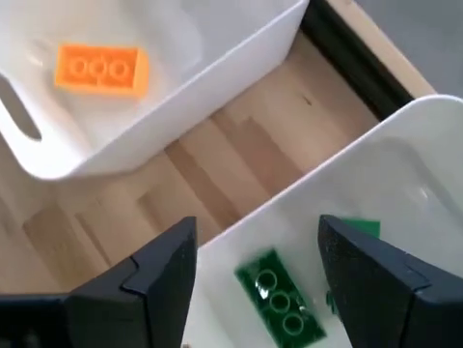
Operator: If you flipped this picture across its vertical axis, on which side of the orange block seen at (97, 69) would the green block seen at (290, 323) be: right or left? Answer in JSON.
Robot: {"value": "left"}
Operator: Which direction word would mislead someone about where the orange block seen at (97, 69) is relative to the green block seen at (290, 323), right or left? Answer in JSON.
Robot: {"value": "right"}
